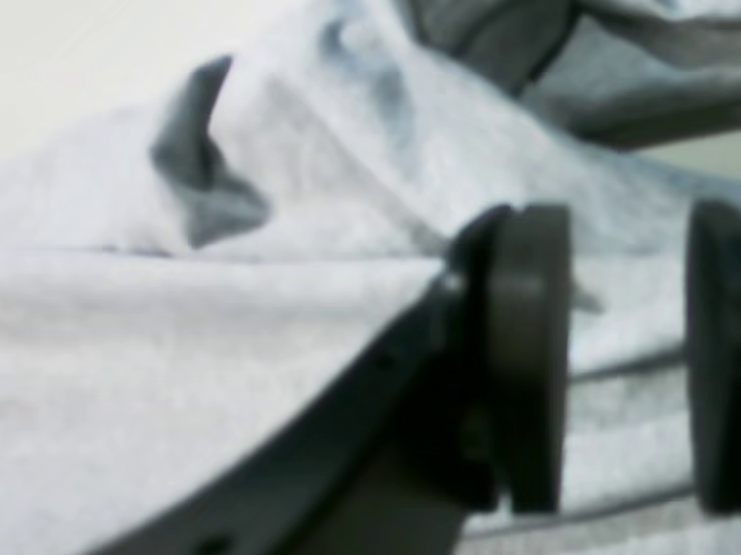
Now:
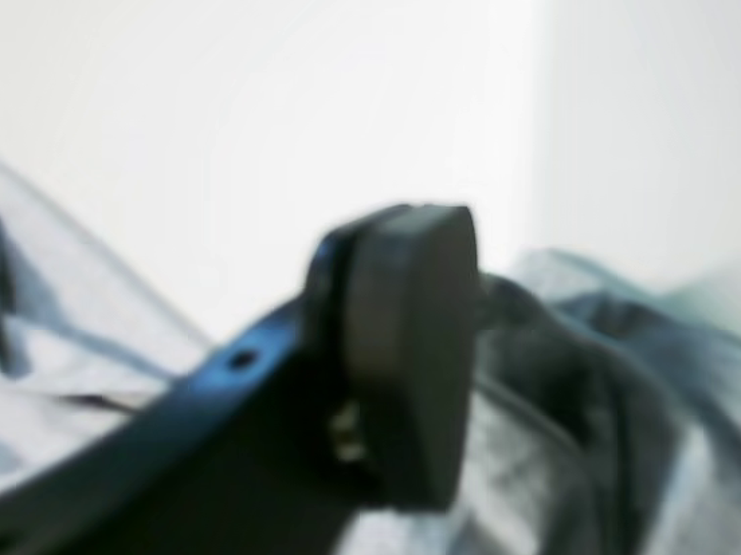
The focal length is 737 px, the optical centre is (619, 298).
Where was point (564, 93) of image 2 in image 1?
out of view
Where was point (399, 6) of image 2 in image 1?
out of view
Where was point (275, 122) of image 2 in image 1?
out of view
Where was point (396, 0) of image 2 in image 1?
out of view
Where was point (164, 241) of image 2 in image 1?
out of view
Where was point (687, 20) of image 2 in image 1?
out of view
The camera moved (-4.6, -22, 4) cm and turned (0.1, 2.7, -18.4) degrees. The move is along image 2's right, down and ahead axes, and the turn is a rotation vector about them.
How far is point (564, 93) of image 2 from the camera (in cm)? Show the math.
In image 1: out of view, so can't triangulate
Estimated depth ≈ 27.4 cm
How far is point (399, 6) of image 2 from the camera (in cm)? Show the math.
In image 1: out of view, so can't triangulate
Estimated depth ≈ 30.7 cm
